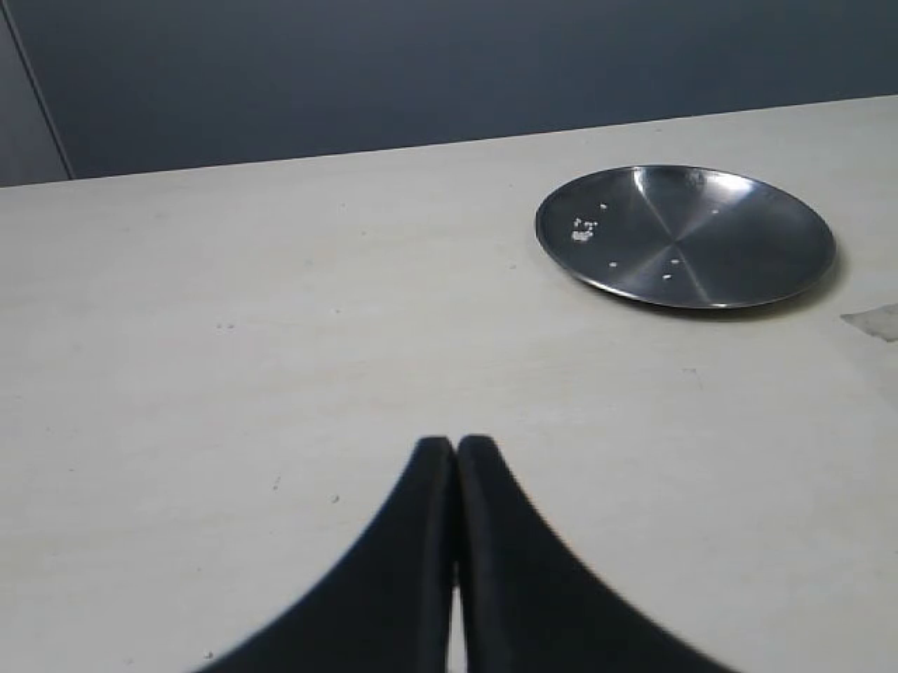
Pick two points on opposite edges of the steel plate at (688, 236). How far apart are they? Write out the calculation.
True span ≈ 19.7 cm
Opposite edges: (538, 237), (834, 237)
Apparent span = 834 - 538 = 296 px
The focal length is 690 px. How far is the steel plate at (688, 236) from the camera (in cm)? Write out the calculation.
Distance = focal length · true span / apparent span = 690 · 19.7 / 296 = 45.9 cm
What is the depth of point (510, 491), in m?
0.095
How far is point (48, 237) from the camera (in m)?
0.541
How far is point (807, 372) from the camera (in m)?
0.384
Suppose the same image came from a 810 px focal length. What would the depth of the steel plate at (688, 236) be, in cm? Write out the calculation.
Distance = focal length · true span / apparent span = 810 · 19.7 / 296 = 53.9 cm
